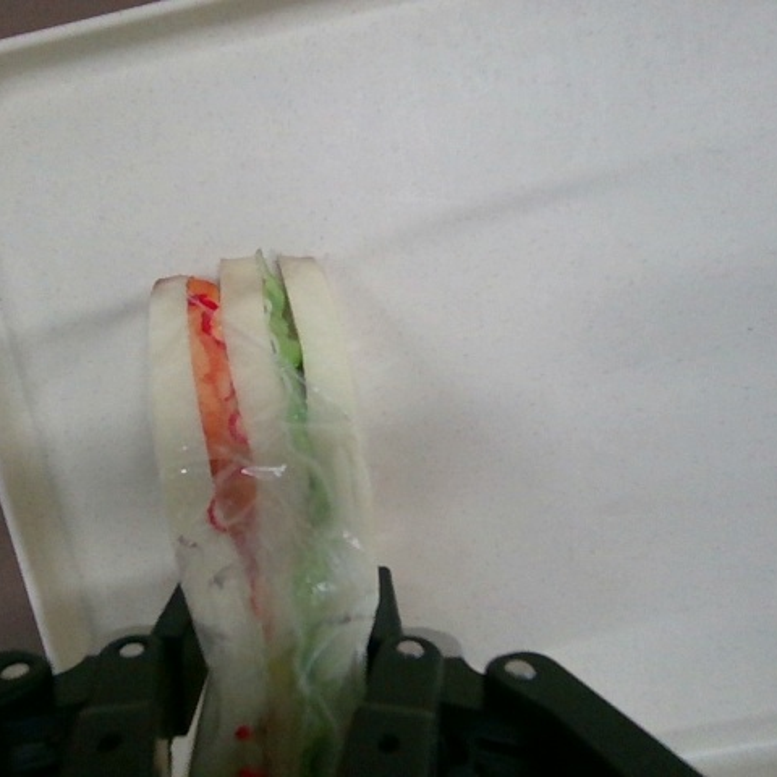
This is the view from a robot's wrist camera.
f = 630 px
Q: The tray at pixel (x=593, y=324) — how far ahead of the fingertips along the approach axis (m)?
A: roughly 0.037 m
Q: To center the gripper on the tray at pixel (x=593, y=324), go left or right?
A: right
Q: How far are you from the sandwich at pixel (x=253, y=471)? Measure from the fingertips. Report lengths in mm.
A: roughly 50 mm
